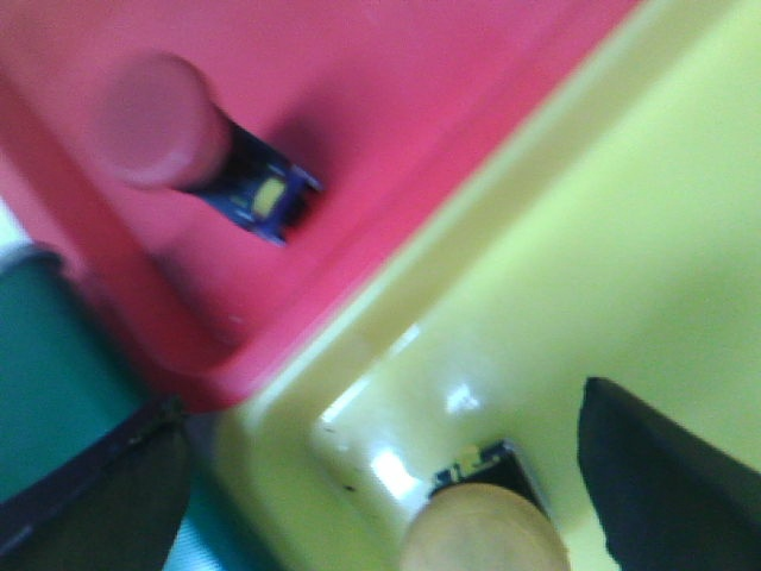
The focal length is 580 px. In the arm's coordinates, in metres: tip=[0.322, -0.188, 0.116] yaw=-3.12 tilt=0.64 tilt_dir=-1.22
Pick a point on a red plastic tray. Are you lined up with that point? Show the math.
Red plastic tray: at (387, 95)
Spot straight below the gripper: (454, 423)
Gap right in the picture ≈ -0.018 m
Gap up in the picture ≈ 0.124 m
Picture right, in the arm's axes = (cos(yaw), sin(yaw)) = (cos(-3.12), sin(-3.12)) = (-1.000, -0.022)
Picture up, in the arm's axes = (-sin(yaw), cos(yaw)) = (0.022, -1.000)
Move = gap right × picture right + gap up × picture up = -0.018 × (-1.000, -0.022) + 0.124 × (0.022, -1.000) = (0.021, -0.124) m
Target = tip + move = (0.322, -0.188) + (0.021, -0.124) = (0.343, -0.312) m
Distance to move = √(0.021² + (-0.124)²) = 0.126 m
Lined up (within 0.02 m)? 0.126 ≥ 0.02, so no
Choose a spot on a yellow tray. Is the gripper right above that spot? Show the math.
Yellow tray: at (598, 252)
Spot straight below the gripper: (454, 423)
Gap right in the picture ≈ 0.053 m
Gap up in the picture ≈ 0.056 m
Picture right, in the arm's axes = (cos(yaw), sin(yaw)) = (cos(-3.12), sin(-3.12)) = (-1.000, -0.022)
Picture up, in the arm's axes = (-sin(yaw), cos(yaw)) = (0.022, -1.000)
Move = gap right × picture right + gap up × picture up = 0.053 × (-1.000, -0.022) + 0.056 × (0.022, -1.000) = (-0.052, -0.057) m
Target = tip + move = (0.322, -0.188) + (-0.052, -0.057) = (0.270, -0.245) m
Distance to move = √((-0.052)² + (-0.057)²) = 0.077 m
Lined up (within 0.02 m)? 0.077 ≥ 0.02, so no
